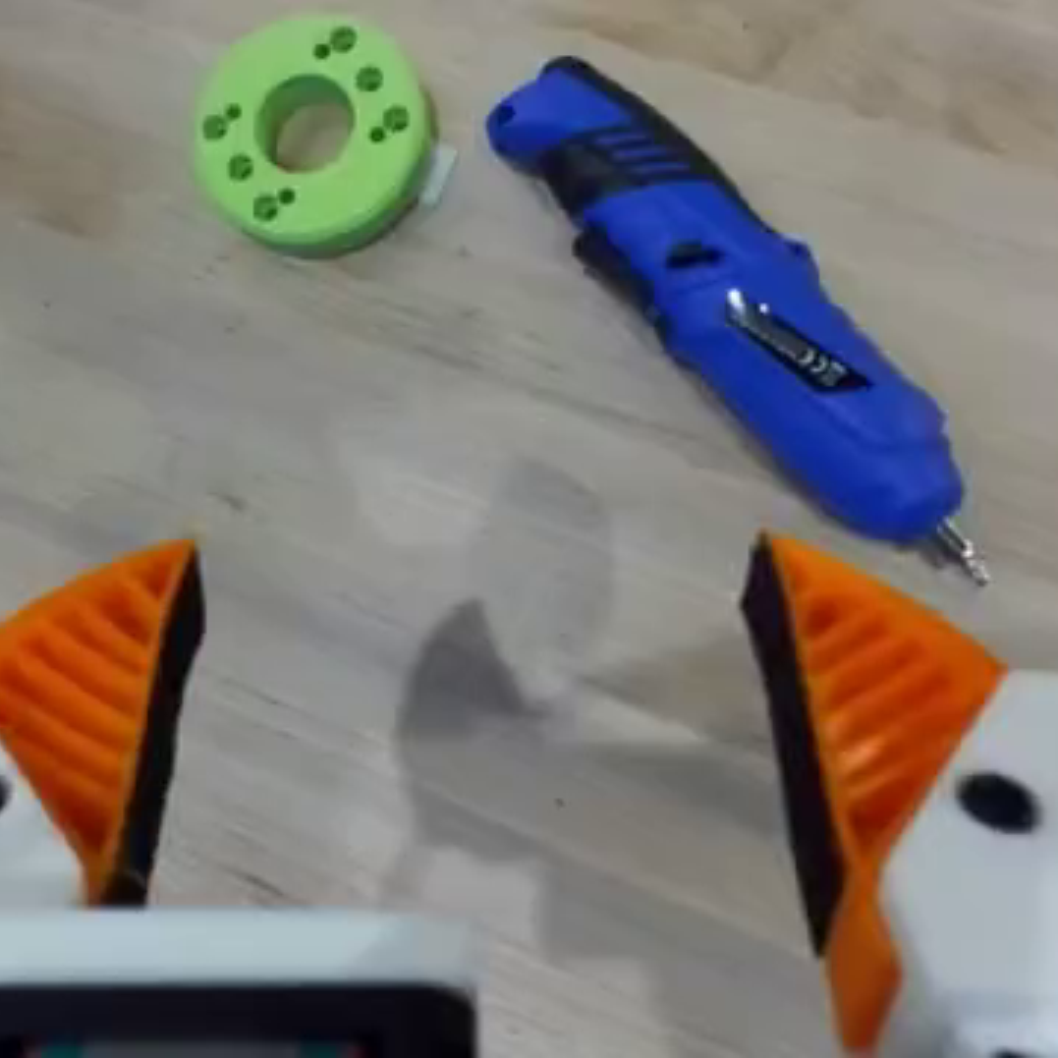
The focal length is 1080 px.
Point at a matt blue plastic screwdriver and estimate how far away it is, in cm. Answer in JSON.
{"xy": [673, 243], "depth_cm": 35.0}
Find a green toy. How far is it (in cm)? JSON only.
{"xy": [307, 60], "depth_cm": 39.9}
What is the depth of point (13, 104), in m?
0.44
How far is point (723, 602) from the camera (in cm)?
37.6
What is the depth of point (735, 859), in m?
0.37
